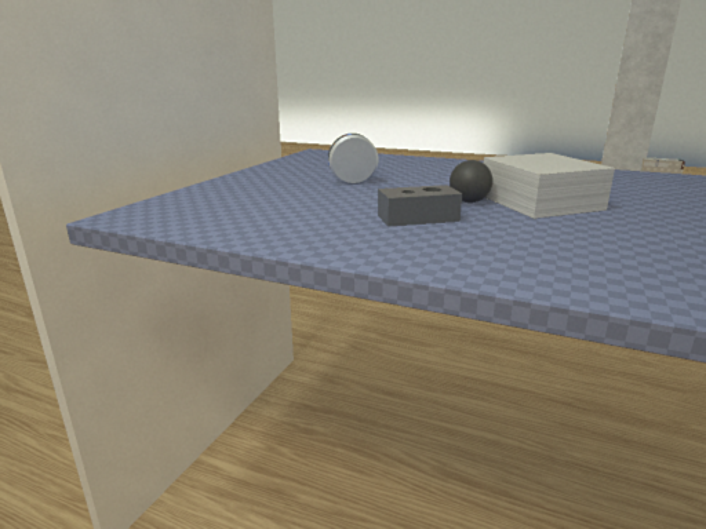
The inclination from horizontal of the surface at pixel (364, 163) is 90 deg.
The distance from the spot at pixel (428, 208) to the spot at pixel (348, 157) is 248 mm.
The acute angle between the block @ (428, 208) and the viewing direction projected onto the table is 78 deg.
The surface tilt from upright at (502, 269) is 90 deg.
